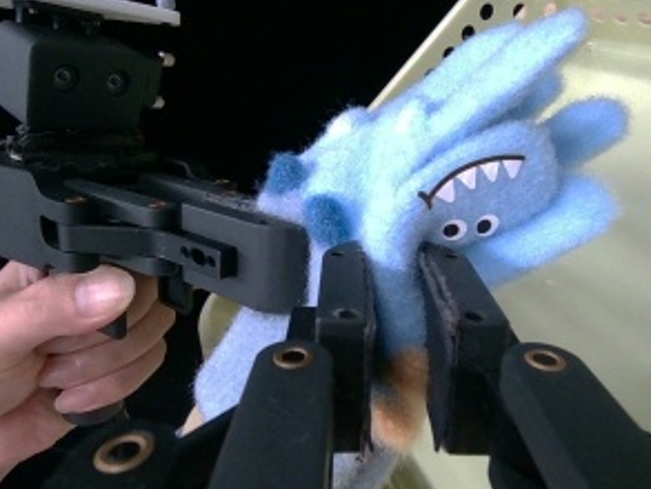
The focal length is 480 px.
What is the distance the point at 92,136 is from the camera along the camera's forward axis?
181 mm

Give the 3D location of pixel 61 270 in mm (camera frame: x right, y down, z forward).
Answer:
(-75, 7, 139)

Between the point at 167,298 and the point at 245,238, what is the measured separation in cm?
7.3

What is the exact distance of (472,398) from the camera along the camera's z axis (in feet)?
0.25

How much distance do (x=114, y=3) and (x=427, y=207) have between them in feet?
0.45

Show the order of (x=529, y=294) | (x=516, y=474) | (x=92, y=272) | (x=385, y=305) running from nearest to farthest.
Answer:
(x=516, y=474), (x=385, y=305), (x=92, y=272), (x=529, y=294)

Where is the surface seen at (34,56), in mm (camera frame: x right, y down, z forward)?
(-93, -60, 156)

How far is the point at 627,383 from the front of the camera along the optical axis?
189 mm

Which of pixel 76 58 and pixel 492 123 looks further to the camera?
pixel 76 58

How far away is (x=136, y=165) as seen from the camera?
0.18m

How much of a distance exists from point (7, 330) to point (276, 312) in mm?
94

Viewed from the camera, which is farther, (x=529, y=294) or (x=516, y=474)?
(x=529, y=294)

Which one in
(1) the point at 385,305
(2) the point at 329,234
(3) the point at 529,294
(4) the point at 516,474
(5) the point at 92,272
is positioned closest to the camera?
(4) the point at 516,474

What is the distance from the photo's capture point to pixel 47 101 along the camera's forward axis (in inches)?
6.55

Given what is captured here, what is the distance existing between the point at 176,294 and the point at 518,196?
124mm

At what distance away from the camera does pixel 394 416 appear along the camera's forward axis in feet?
0.30

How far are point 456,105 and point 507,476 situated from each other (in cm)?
6.9

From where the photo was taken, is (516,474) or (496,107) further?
(496,107)

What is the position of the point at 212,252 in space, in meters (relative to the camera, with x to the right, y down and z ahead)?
(-0.029, 0.002, 0.126)

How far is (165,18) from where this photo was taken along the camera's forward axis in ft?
0.60

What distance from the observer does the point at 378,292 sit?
9.6 centimetres

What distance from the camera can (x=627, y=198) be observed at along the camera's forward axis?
224mm
